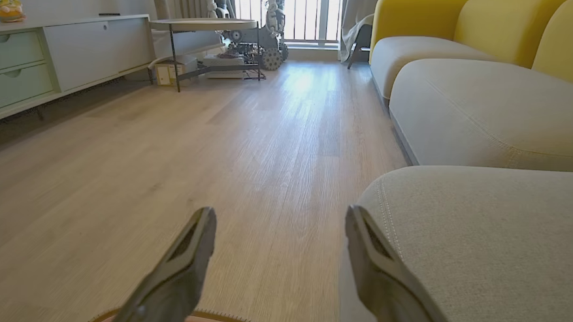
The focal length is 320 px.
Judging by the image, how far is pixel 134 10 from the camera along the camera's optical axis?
9.260ft

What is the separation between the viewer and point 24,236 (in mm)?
870

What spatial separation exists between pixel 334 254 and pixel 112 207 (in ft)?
2.32

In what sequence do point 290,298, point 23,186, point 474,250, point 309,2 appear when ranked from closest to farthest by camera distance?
point 474,250, point 290,298, point 23,186, point 309,2

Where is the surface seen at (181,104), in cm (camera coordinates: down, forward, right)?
(-37.3, 211.1, -69.5)

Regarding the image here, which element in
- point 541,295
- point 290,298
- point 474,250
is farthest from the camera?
point 290,298

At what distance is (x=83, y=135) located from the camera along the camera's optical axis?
1.58m

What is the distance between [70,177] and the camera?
1.19 metres

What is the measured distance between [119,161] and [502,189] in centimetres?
131.4

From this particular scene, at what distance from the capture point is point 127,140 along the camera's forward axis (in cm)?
151.6

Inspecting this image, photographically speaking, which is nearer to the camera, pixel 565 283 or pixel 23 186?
pixel 565 283

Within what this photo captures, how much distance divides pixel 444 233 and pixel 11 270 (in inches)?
37.59

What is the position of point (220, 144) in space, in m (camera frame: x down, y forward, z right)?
(-0.078, 1.497, -0.309)

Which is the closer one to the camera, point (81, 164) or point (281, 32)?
point (81, 164)

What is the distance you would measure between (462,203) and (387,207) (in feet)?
0.30

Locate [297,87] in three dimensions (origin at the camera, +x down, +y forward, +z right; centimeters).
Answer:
(-57.7, 256.8, 8.4)

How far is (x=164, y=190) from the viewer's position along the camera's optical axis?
1108mm

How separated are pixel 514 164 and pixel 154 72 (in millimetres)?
2652

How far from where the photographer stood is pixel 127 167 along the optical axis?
126.7 cm

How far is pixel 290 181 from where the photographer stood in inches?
46.46

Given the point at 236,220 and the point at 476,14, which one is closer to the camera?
the point at 236,220

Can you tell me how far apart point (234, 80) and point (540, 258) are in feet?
9.07

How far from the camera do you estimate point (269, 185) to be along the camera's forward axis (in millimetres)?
1151
